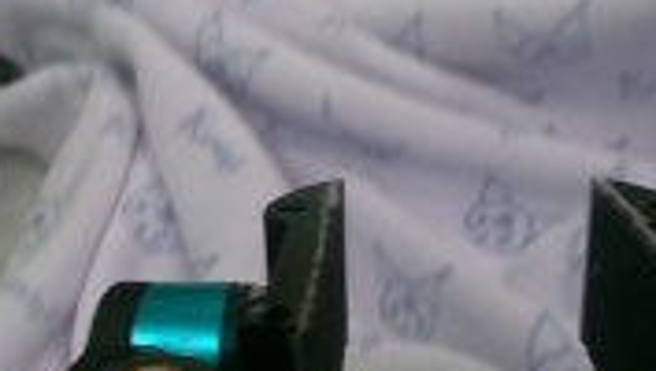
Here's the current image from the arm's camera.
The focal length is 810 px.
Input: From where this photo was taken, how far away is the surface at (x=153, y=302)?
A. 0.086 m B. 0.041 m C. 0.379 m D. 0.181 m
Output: A
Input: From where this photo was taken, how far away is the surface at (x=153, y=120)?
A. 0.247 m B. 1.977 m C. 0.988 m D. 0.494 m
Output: A
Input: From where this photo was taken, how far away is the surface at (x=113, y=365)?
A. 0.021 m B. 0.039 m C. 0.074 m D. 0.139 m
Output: C
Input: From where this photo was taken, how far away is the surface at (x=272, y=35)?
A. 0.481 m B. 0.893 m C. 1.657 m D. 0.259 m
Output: D
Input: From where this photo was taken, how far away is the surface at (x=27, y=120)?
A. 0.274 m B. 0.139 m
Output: A
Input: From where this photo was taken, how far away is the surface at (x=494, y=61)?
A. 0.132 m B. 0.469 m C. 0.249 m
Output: C
